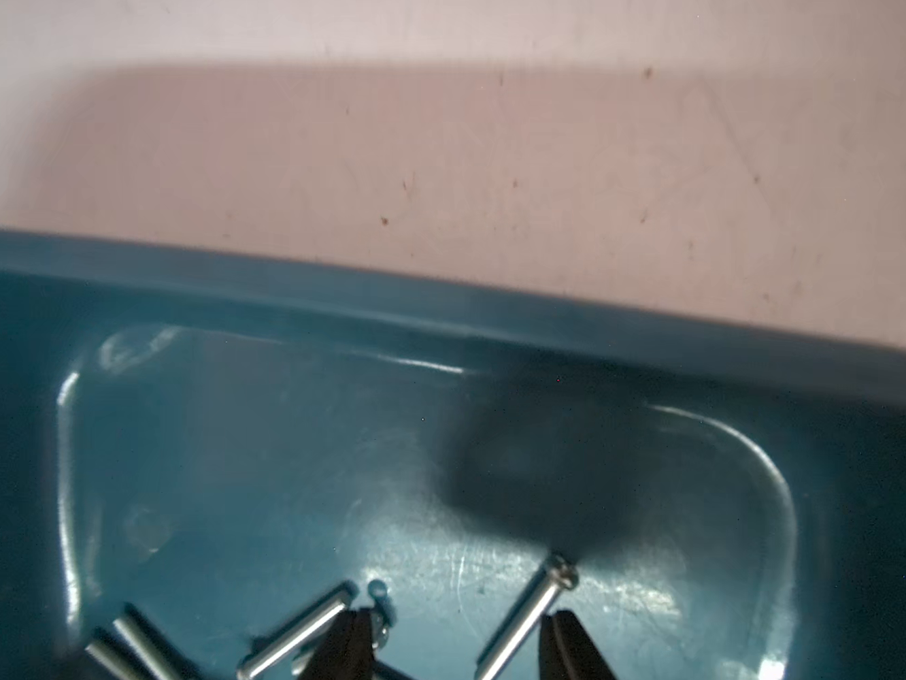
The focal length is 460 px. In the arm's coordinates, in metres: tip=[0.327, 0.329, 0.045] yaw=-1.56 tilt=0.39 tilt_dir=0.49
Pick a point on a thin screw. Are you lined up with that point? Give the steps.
Thin screw: pixel (556, 578)
Going straight down, the gripper lands at: (491, 560)
Gap right in the picture ≈ 0.018 m
Gap up in the picture ≈ -0.003 m
Picture right, in the arm's axes = (cos(yaw), sin(yaw)) = (cos(-1.56), sin(-1.56)) = (0.011, -1.000)
Picture up, in the arm's axes = (-sin(yaw), cos(yaw)) = (1.000, 0.011)
Move = gap right × picture right + gap up × picture up = 0.018 × (0.011, -1.000) + (-0.003) × (1.000, 0.011) = (-0.003, -0.018) m
Goal = tip + move = (0.327, 0.329) + (-0.003, -0.018) = (0.324, 0.311) m
Length of the move = √((-0.003)² + (-0.018)²) = 0.018 m
Lined up (within 0.02 m)? 0.018 < 0.02, so yes
